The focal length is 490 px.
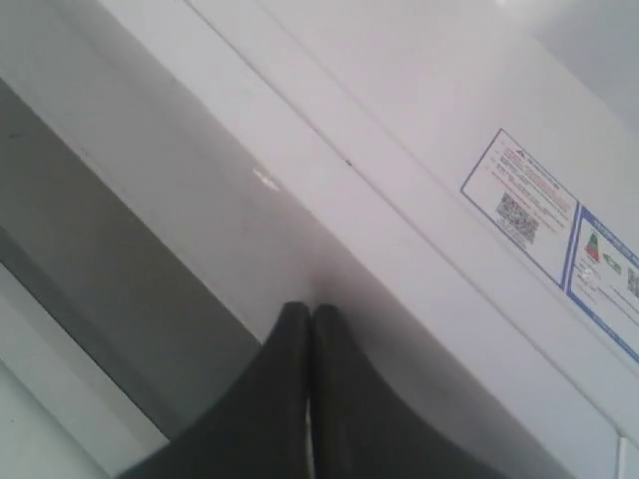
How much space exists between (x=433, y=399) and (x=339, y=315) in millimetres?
35

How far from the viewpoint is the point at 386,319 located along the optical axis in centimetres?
12.1

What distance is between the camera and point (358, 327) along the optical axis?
12.8 centimetres

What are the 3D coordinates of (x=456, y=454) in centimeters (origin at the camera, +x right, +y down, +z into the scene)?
(1.8, 3.1, 6.6)

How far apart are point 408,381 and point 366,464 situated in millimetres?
69

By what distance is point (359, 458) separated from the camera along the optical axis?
63 mm

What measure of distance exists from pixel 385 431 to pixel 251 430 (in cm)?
1.9

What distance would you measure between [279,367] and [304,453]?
0.082 ft

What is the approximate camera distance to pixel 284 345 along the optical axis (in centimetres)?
9.6

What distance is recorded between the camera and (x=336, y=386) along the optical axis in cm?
8.4

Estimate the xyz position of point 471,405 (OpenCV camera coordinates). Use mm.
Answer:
(37, 45, 119)

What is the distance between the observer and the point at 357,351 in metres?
0.097

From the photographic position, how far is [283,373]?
86 millimetres

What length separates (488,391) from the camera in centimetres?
11.5

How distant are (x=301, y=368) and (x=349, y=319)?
0.040 meters

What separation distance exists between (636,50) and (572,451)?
48.8 cm

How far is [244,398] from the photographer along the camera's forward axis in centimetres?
7.8

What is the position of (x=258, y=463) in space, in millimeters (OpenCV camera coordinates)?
(-7, 30, 60)
